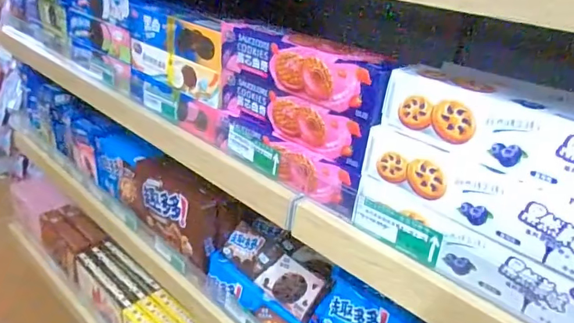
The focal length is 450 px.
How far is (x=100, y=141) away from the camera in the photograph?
904 mm

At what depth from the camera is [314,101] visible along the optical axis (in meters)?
0.477

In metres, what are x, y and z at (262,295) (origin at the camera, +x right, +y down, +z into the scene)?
(-0.036, 0.198, 0.663)

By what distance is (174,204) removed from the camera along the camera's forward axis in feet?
2.411

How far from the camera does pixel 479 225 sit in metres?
0.388

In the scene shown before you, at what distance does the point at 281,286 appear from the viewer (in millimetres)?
661

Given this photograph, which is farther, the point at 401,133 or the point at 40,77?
the point at 40,77

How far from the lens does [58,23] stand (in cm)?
85.9

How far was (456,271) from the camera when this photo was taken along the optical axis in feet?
1.358

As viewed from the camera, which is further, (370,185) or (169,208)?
(169,208)

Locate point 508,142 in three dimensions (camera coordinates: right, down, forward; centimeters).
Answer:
(17.9, -1.6, 36.2)

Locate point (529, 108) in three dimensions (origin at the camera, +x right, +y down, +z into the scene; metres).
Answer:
(0.188, -0.041, 0.348)

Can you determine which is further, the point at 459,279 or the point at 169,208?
the point at 169,208

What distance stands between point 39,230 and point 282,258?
826 mm

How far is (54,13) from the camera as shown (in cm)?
85.9

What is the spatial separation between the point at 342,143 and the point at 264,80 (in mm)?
126

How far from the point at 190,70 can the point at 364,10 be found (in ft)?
0.885

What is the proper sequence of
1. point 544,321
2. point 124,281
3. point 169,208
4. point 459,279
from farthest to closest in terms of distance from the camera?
1. point 124,281
2. point 169,208
3. point 459,279
4. point 544,321

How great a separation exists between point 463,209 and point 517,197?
0.155ft

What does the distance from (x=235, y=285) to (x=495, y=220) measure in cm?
42.8

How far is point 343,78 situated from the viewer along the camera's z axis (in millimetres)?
439

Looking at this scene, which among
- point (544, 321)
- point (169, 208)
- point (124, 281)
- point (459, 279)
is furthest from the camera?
point (124, 281)

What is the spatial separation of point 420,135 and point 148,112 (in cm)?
46.0
